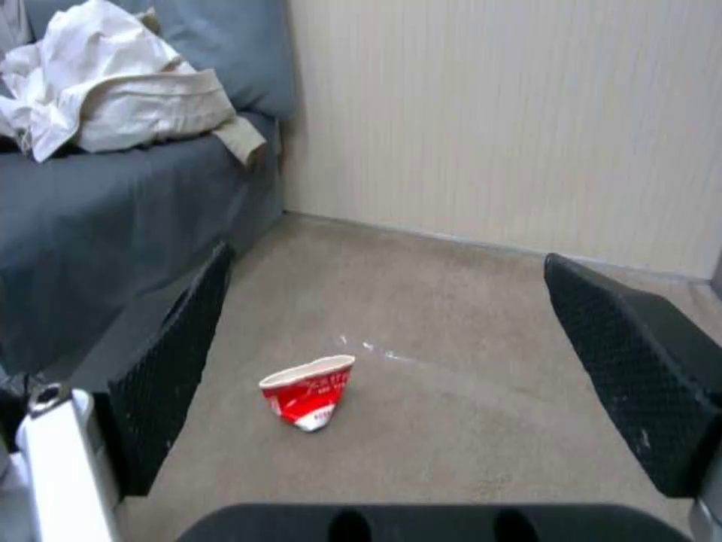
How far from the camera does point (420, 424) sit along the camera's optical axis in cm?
62.1

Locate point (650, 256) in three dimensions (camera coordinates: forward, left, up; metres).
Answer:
(0.901, -0.708, 0.034)

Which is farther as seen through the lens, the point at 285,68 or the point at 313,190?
the point at 313,190

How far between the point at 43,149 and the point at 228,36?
449mm

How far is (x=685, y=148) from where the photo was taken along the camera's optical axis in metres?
0.804

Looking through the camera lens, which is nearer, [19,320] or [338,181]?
[19,320]

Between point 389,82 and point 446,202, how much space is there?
0.951 ft

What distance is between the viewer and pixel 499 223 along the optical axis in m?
1.008

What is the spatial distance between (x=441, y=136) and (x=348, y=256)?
1.145 feet

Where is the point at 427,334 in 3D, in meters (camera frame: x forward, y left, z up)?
(0.784, -0.138, -0.096)

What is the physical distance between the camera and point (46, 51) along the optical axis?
2.523 feet

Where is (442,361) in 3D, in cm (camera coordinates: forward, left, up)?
(72.6, -15.7, -12.9)

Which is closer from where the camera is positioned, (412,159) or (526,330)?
(526,330)

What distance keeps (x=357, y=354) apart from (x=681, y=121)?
0.794 m

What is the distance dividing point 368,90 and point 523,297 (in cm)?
57.1

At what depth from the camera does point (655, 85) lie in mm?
786

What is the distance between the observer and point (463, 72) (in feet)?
2.975

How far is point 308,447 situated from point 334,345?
20.4 cm

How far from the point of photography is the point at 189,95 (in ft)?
2.663

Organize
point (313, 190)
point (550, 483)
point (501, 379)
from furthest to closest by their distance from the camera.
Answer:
1. point (313, 190)
2. point (501, 379)
3. point (550, 483)

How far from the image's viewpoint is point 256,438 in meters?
0.614

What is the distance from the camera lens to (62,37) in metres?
0.752

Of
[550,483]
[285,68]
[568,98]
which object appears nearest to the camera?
[550,483]
